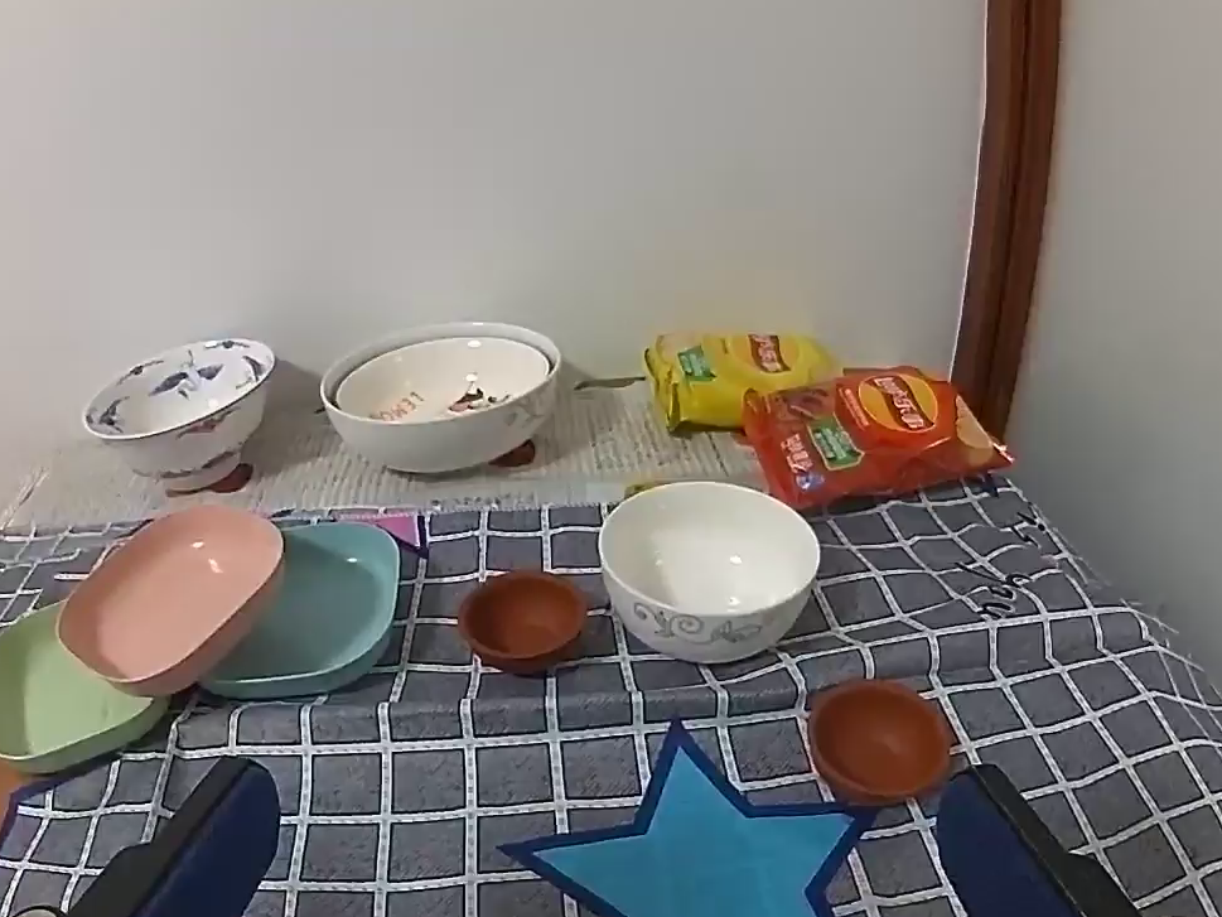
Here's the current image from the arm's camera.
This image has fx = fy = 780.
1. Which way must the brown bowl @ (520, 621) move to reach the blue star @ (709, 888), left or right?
right
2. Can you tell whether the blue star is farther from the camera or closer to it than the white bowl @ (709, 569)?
closer
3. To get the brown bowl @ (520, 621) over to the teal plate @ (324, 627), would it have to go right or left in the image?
left
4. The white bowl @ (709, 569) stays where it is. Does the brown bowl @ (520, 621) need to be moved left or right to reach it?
right
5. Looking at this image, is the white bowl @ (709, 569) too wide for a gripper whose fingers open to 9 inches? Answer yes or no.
no
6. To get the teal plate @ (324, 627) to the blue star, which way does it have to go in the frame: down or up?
down
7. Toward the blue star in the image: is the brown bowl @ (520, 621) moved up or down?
down
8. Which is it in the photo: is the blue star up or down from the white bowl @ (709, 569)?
down
